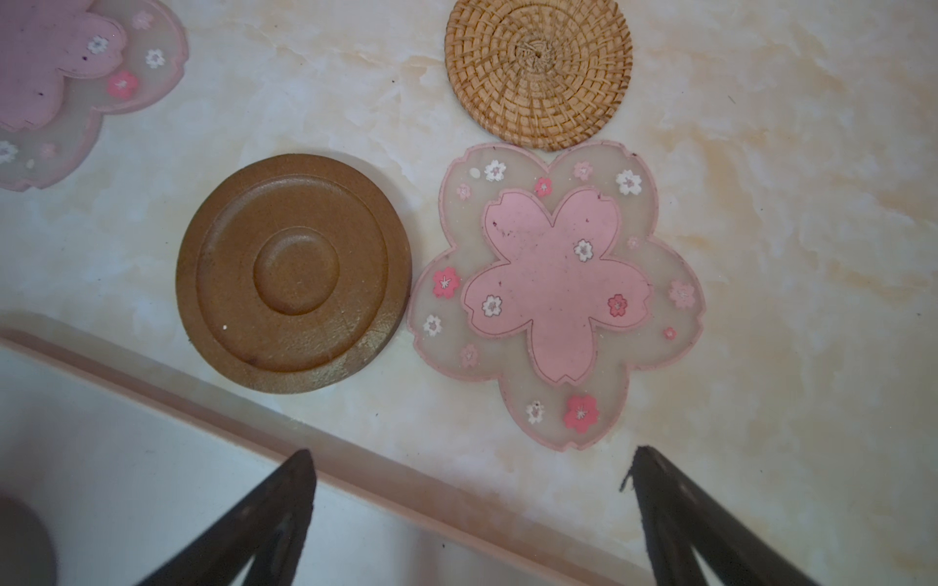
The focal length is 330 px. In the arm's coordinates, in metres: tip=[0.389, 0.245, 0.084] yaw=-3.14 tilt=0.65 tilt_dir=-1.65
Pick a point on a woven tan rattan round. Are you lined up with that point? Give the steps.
Woven tan rattan round: at (538, 72)
Where the gripper would land if it went straight down: (463, 421)
Gap right in the picture ≈ 0.039 m
Gap up in the picture ≈ 0.178 m
Picture right, in the arm's axes = (cos(yaw), sin(yaw)) = (cos(-3.14), sin(-3.14)) = (-1.000, -0.002)
Picture up, in the arm's axes = (-sin(yaw), cos(yaw)) = (0.002, -1.000)
Move = gap right * picture right + gap up * picture up = 0.039 * (-1.000, -0.002) + 0.178 * (0.002, -1.000) = (-0.039, -0.178) m
New position = tip + move = (0.389, 0.245) + (-0.039, -0.178) = (0.350, 0.067) m
Length of the move = sqrt((-0.039)^2 + (-0.178)^2) = 0.182 m
Lined up (within 0.02 m)? 0.182 >= 0.02, so no
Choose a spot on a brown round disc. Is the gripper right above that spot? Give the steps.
Brown round disc: at (295, 275)
Where the gripper would land if it went straight down: (463, 421)
Gap right in the picture ≈ -0.086 m
Gap up in the picture ≈ 0.065 m
Picture right, in the arm's axes = (cos(yaw), sin(yaw)) = (cos(-3.14), sin(-3.14)) = (-1.000, -0.002)
Picture up, in the arm's axes = (-sin(yaw), cos(yaw)) = (0.002, -1.000)
Move = gap right * picture right + gap up * picture up = -0.086 * (-1.000, -0.002) + 0.065 * (0.002, -1.000) = (0.086, -0.065) m
New position = tip + move = (0.389, 0.245) + (0.086, -0.065) = (0.475, 0.180) m
Length of the move = sqrt(0.086^2 + (-0.065)^2) = 0.108 m
Lined up (within 0.02 m)? 0.108 >= 0.02, so no
